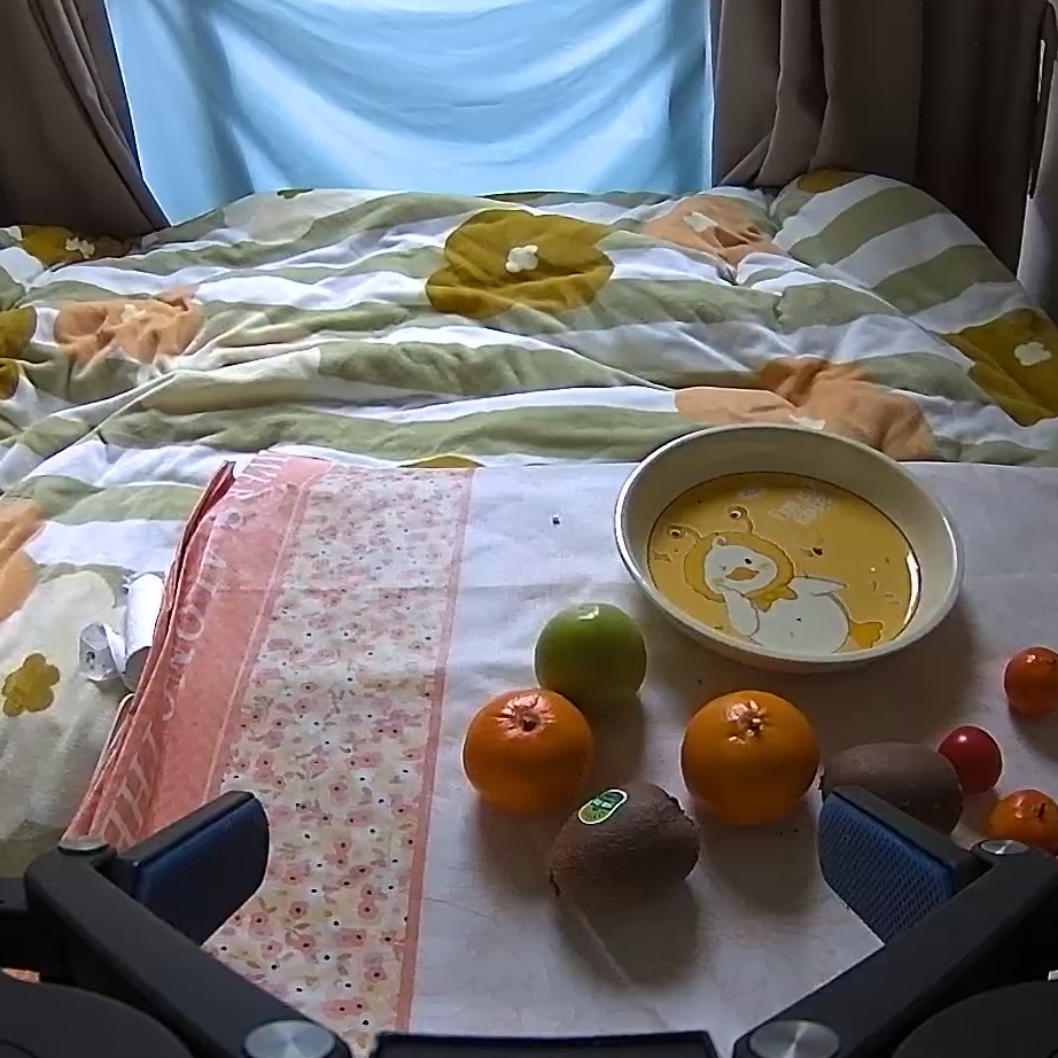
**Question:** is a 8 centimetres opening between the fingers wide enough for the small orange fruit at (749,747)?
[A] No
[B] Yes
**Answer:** B

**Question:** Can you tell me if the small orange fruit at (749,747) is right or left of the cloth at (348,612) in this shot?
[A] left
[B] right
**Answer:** B

